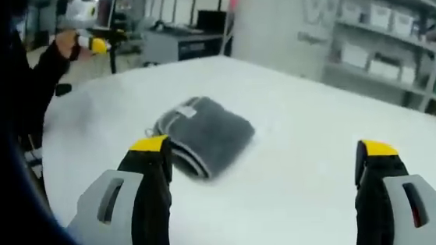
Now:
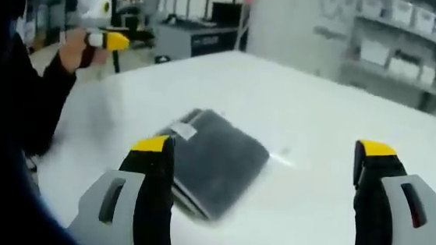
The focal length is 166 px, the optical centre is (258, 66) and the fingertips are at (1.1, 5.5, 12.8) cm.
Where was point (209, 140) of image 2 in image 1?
[207, 118]
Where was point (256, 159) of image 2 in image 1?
[246, 132]
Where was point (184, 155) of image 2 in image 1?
[188, 129]
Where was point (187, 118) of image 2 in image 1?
[187, 102]
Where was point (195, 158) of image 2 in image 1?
[197, 130]
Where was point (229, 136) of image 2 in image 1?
[223, 115]
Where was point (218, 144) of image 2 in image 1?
[214, 121]
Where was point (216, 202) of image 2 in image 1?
[214, 163]
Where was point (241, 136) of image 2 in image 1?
[233, 116]
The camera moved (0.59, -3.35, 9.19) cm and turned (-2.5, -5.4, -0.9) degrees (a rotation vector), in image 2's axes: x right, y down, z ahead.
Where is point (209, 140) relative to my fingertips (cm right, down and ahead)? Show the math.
In image 1: (207, 118)
Lens distortion: too large to triangulate
Depth by eye ≈ 26.7 cm
Right of the camera ≈ -8.8 cm
Down from the camera ≈ 13.3 cm
From the fingertips = (right, down, depth) - fingertips = (-8.8, 13.3, 26.7) - (1.1, 5.5, 12.8) = (-9.9, 7.8, 13.9) cm
If I closed now, would that point be between the fingertips? no
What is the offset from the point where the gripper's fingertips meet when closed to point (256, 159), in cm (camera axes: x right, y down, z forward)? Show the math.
In image 1: (246, 132)
Lens distortion: too large to triangulate
Depth by eye ≈ 25.7 cm
Right of the camera ≈ -0.4 cm
Down from the camera ≈ 16.2 cm
From the fingertips = (right, down, depth) - fingertips = (-0.4, 16.2, 25.7) - (1.1, 5.5, 12.8) = (-1.5, 10.7, 12.9) cm
If I closed now, would that point be between the fingertips? no
